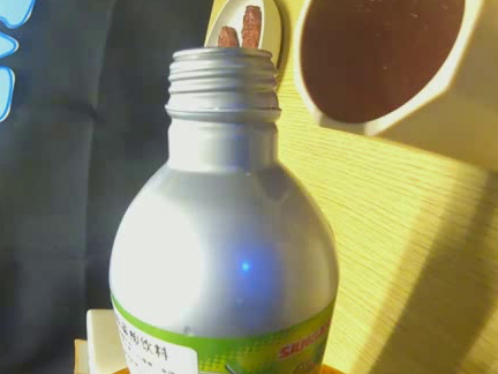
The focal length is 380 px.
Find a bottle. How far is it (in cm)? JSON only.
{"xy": [224, 264], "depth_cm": 8.1}
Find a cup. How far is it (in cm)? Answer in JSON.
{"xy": [383, 62], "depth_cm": 13.7}
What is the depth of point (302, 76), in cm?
12.2
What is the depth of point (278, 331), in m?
0.085
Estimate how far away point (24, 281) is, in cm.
68.2
